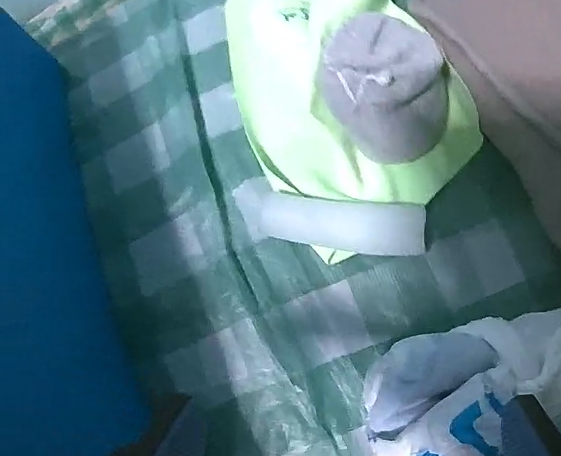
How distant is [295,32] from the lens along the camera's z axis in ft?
0.732

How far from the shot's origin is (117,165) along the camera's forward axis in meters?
0.242

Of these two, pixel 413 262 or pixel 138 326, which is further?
pixel 138 326

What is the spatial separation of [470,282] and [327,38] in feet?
0.414

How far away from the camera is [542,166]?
0.531 ft

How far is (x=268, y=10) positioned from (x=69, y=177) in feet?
0.450

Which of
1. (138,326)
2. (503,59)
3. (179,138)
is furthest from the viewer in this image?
(179,138)

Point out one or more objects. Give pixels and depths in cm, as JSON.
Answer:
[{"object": "white foam tube", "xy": [338, 225], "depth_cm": 19.0}, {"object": "lime-green cloth", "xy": [308, 94], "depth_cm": 21.6}, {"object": "blue-sided cardboard box", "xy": [8, 232], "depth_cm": 15.8}, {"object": "grey rolled sock", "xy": [384, 94], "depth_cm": 17.0}, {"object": "crumpled white-and-blue plastic bag", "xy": [469, 394], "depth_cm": 13.3}]

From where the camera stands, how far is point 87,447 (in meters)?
0.142

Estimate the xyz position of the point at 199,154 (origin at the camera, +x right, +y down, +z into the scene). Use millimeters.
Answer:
(-41, -36, 230)

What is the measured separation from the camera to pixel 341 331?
0.625 ft

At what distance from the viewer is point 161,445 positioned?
87mm

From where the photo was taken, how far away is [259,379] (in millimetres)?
193

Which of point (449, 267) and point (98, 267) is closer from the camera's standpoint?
point (449, 267)

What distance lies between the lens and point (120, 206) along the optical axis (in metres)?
0.234

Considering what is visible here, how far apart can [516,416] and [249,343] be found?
12.6 centimetres

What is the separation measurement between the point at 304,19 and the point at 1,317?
0.191 m

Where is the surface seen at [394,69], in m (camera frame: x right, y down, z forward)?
(0.042, -0.061, 0.169)
